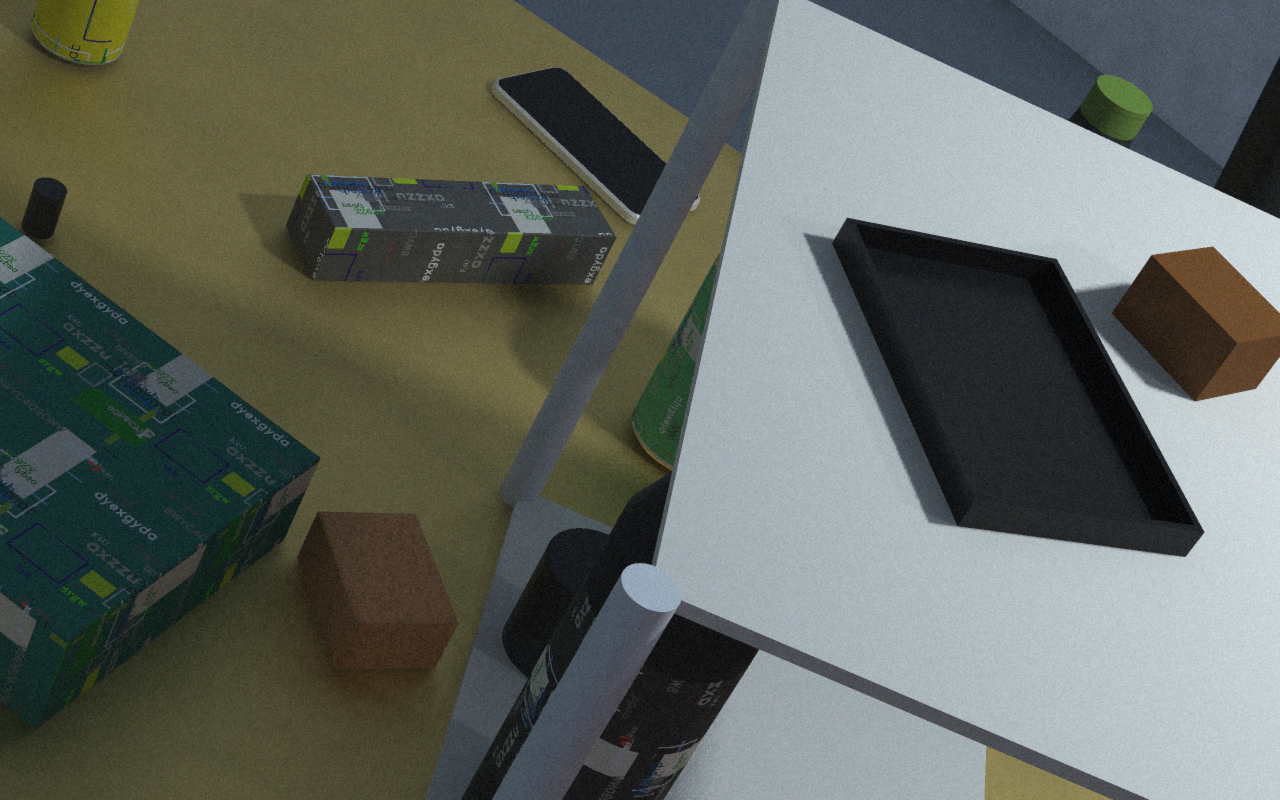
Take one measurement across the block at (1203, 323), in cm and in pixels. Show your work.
Physical size ≈ 6.6 cm
Endpoints: (1145, 265), (1260, 380)
Size in pixels = √((1260 - 1145)² + (380 - 265)²) = 163 px
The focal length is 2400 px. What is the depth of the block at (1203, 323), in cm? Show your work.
Depth = focal length · physical size / size in pixels = 2400 · 6.6 / 163 = 97.2 cm
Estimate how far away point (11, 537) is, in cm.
99.7
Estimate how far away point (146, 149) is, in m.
1.33
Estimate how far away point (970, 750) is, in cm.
122.5
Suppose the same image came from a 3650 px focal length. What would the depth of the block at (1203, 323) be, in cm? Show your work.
Depth = focal length · physical size / size in pixels = 3650 · 6.6 / 163 = 147.8 cm
